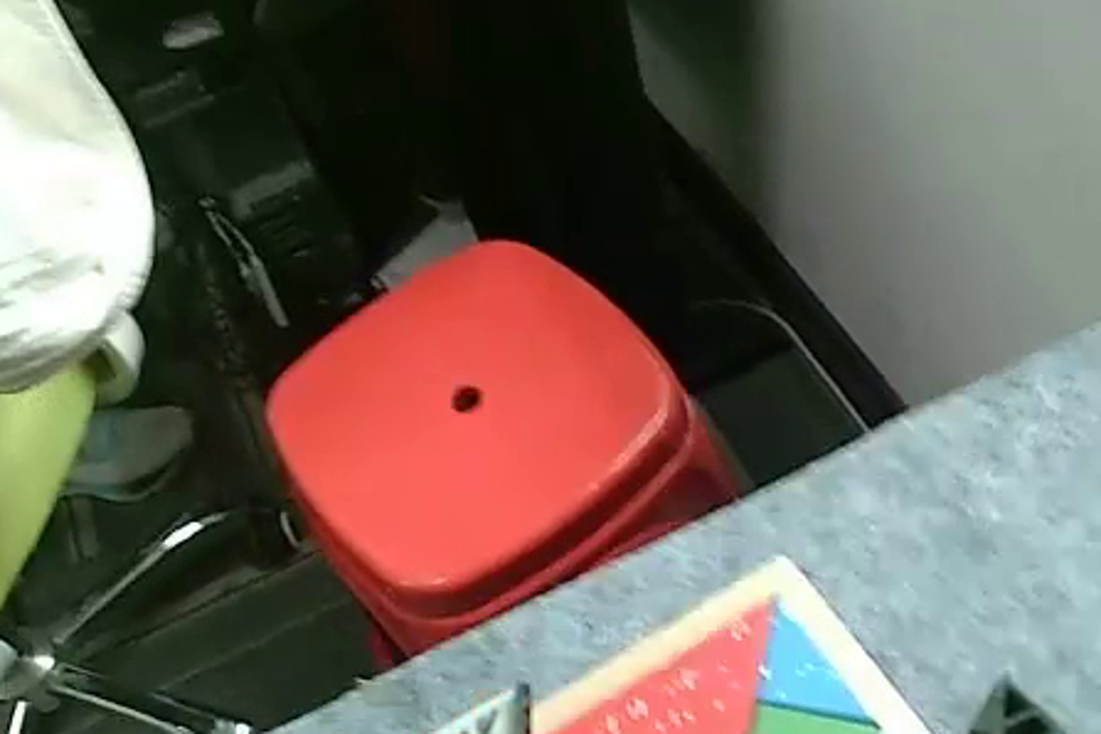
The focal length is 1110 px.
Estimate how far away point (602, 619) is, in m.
0.295
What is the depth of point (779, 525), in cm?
30.2
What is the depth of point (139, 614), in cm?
117.9
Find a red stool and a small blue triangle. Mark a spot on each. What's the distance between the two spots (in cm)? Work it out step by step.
Red stool: pixel (486, 434), depth ≈ 57.2 cm
Small blue triangle: pixel (804, 681), depth ≈ 27.7 cm
Offset across the image ≈ 14.4 cm
Depth offset = 57.2 − 27.7 = 29.5 cm
Distance = √(offset across the image² + depth offset²) = √(14.4² + 29.5²) = 32.8 cm
